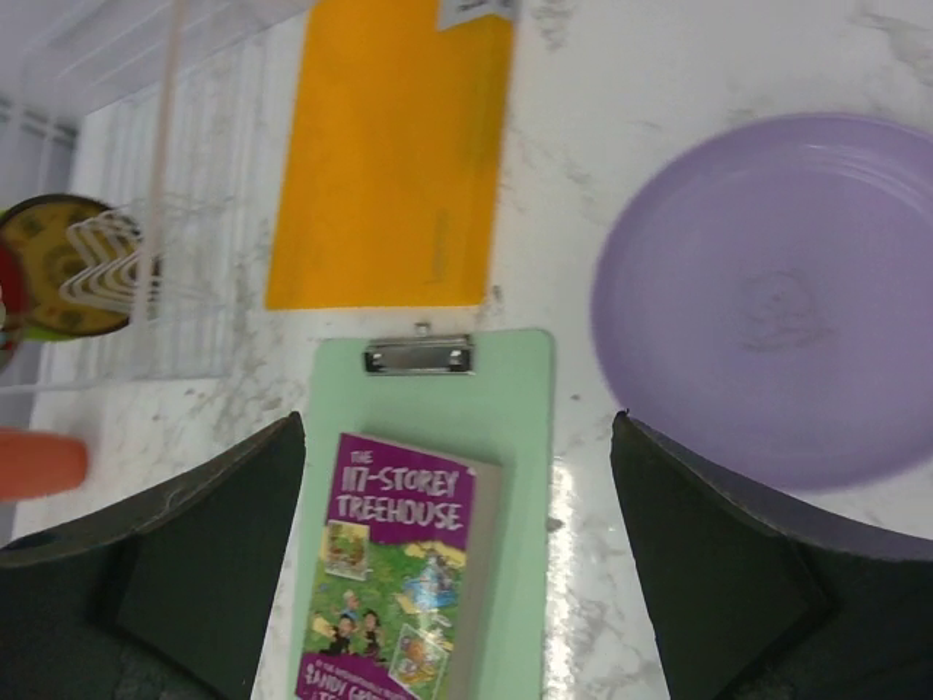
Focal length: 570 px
To line up with the orange sheet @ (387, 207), the gripper must shift left.
Measured along the approach axis, the fingertips are short of the orange sheet by 31.3 cm.
The off-center distance of the lilac plate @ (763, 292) from the gripper centerline is 17.1 cm right.
The forward distance from the fingertips along the tool axis to the lilac plate is 14.9 cm.
